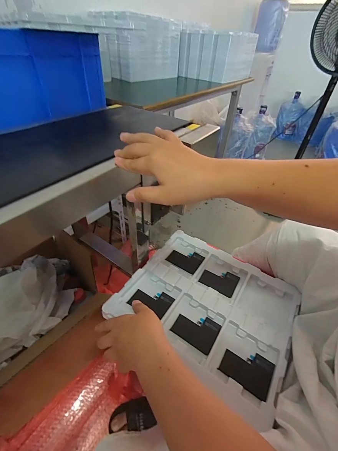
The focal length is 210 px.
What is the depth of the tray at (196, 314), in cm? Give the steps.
Edge pixels: (103, 303), (272, 426)
Physical span: about 42.7 cm
Span in the image = sqrt((272 - 103)^2 + (426 - 303)^2) = 209 px
Depth = focal length * physical span / span in the image = 210 * 42.7 / 209 = 42.9 cm
